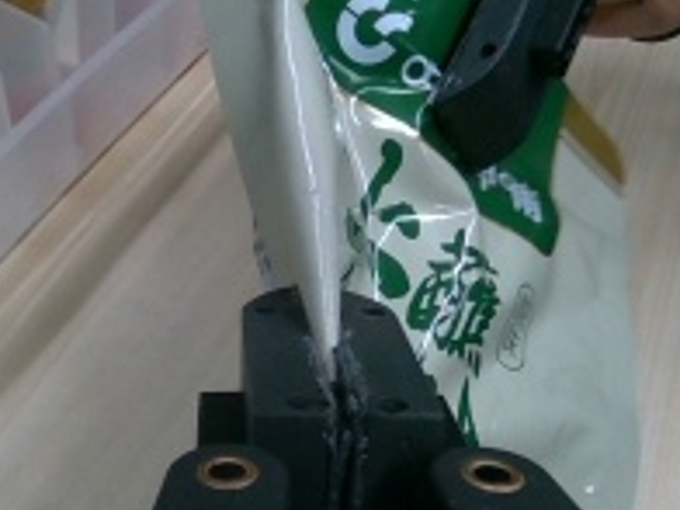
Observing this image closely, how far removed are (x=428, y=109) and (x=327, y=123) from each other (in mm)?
36

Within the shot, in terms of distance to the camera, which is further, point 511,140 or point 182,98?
point 182,98

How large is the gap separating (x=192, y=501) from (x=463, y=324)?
2.95 inches

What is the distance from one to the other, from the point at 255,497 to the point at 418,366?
3.0 cm

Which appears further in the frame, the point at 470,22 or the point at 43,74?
the point at 43,74

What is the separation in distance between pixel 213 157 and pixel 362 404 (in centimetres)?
20.2

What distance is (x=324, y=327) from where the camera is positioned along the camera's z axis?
0.311 ft

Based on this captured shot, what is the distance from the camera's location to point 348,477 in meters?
0.081

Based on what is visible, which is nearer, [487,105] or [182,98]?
[487,105]

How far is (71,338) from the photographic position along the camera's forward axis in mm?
212

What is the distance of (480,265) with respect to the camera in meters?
0.135

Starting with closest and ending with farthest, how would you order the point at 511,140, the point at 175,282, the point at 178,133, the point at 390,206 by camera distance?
the point at 390,206
the point at 511,140
the point at 175,282
the point at 178,133

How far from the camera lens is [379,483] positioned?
3.12 inches

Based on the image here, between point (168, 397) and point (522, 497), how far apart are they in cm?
15.2

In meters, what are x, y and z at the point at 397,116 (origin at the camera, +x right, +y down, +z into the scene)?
(0.009, -0.023, 0.131)

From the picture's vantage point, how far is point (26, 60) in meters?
0.208

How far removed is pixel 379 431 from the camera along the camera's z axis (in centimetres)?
7.9

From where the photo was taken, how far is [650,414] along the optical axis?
24.0cm

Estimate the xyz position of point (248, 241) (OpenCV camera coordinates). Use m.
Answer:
(-0.031, -0.004, 0.250)

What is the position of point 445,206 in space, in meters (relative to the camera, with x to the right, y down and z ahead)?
(0.017, -0.008, 0.132)

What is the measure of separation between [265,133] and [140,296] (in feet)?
0.445

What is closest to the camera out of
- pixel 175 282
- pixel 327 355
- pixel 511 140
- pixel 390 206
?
pixel 327 355

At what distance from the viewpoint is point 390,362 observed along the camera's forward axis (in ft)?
0.294
